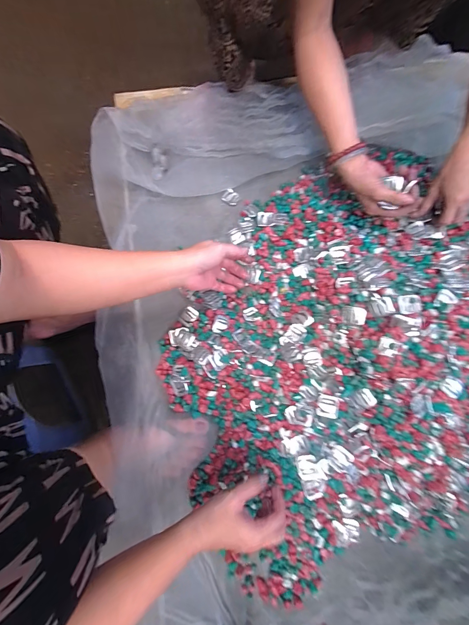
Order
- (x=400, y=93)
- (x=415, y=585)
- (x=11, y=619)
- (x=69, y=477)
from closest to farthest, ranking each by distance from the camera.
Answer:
1. (x=11, y=619)
2. (x=69, y=477)
3. (x=415, y=585)
4. (x=400, y=93)

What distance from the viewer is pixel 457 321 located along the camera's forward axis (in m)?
0.462

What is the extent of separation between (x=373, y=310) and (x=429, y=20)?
1.546 ft

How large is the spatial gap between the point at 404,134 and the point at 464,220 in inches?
8.65

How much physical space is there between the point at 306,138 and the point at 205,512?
664mm

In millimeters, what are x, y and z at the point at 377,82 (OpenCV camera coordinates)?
(262, -423, 520)

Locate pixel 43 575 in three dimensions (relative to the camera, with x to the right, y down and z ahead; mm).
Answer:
(-121, 166, 179)

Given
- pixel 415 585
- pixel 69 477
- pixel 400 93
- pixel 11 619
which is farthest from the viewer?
pixel 400 93

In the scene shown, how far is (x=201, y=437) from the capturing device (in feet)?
1.579

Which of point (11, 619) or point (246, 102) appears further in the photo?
point (246, 102)

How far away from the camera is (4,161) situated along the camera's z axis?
0.324m

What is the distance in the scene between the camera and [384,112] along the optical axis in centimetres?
54.4

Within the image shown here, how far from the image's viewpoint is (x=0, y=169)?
1.047 ft

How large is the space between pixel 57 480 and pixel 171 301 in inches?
13.85

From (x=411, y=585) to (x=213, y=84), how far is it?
0.917 m

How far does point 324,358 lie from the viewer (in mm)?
502

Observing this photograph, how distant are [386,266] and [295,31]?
397mm

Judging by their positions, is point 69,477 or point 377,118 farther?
point 377,118

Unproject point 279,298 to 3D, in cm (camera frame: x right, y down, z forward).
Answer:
(8.8, -2.8, 55.3)

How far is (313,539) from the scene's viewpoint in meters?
0.462

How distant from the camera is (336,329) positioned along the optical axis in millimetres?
501

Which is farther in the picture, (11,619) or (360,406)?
(360,406)

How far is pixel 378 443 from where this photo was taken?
454mm
